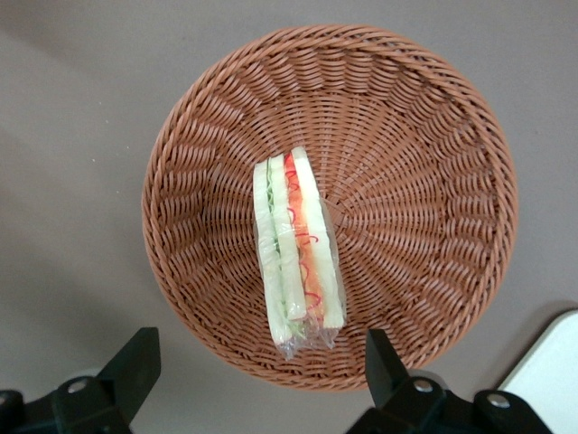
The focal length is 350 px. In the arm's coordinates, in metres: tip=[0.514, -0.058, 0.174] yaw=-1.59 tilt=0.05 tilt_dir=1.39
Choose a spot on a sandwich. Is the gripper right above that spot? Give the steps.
Sandwich: at (297, 249)
Going straight down, the gripper lands at: (277, 284)
Error right in the picture: about 0.014 m
Error up in the picture: about 0.022 m
Picture right, in the arm's axes = (cos(yaw), sin(yaw)) = (cos(-1.59), sin(-1.59)) = (-0.019, -1.000)
Picture up, in the arm's axes = (-sin(yaw), cos(yaw)) = (1.000, -0.019)
Move = error right * picture right + error up * picture up = 0.014 * (-0.019, -1.000) + 0.022 * (1.000, -0.019) = (0.022, -0.014) m
Target = tip + move = (0.514, -0.058) + (0.022, -0.014) = (0.536, -0.072) m
Length of the move = sqrt(0.022^2 + (-0.014)^2) = 0.026 m
Lined up (within 0.02 m)? 0.026 >= 0.02, so no
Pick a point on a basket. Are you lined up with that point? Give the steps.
Basket: at (424, 181)
Going straight down, the gripper lands at: (277, 284)
Error right in the picture: about 0.123 m
Error up in the picture: about 0.062 m
Picture right, in the arm's axes = (cos(yaw), sin(yaw)) = (cos(-1.59), sin(-1.59)) = (-0.019, -1.000)
Picture up, in the arm's axes = (-sin(yaw), cos(yaw)) = (1.000, -0.019)
Move = error right * picture right + error up * picture up = 0.123 * (-0.019, -1.000) + 0.062 * (1.000, -0.019) = (0.060, -0.124) m
Target = tip + move = (0.514, -0.058) + (0.060, -0.124) = (0.574, -0.182) m
Length of the move = sqrt(0.060^2 + (-0.124)^2) = 0.138 m
Lined up (within 0.02 m)? 0.138 >= 0.02, so no
